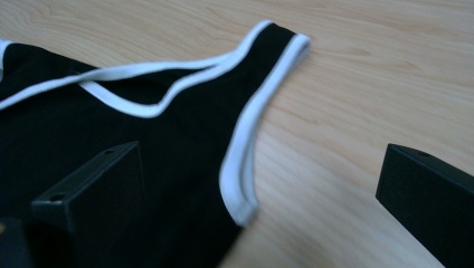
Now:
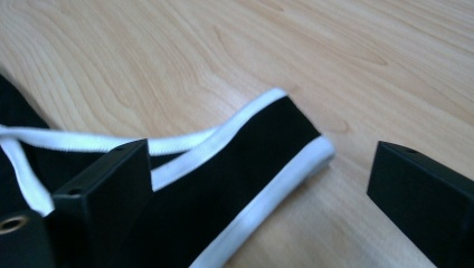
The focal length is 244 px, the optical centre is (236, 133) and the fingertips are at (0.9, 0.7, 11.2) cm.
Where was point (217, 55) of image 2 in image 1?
[216, 20]
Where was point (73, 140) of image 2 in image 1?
[146, 66]
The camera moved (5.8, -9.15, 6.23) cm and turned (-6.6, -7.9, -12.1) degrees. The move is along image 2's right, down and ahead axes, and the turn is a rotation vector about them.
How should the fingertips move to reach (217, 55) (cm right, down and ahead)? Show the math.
Match in image 1: (216, 20)
Lens distortion: small
With the camera's turn undone = (216, 20) rotated by (6.6, 7.9, 12.1) degrees = (278, -15)
Disparity in y = -15 - 55 = -70 px
Pixels from centre = -15 - 133 = -148 px
Depth = (focal length * move down - pixels from centre * move ahead) / disparity = (244 * (-9.15) - (-148) * 6.23) / (-70) = (-2232.6 - (-922.04)) / (-70) = -1310.56 / (-70) = 18.7 cm
Right of the camera = (x - centre x) * depth / focal length = (217 - 236) * 18.7 / 244 = -1.5 cm
Down from the camera = (y - centre y) * depth / focal length = (55 - 133) * 18.7 / 244 = -6.0 cm
From the fingertips = (right, down, depth) - fingertips = (-1.5, -6.0, 18.7) - (0.9, 0.7, 11.2) = (-2.4, -6.7, 7.5) cm
Between the fingers? no
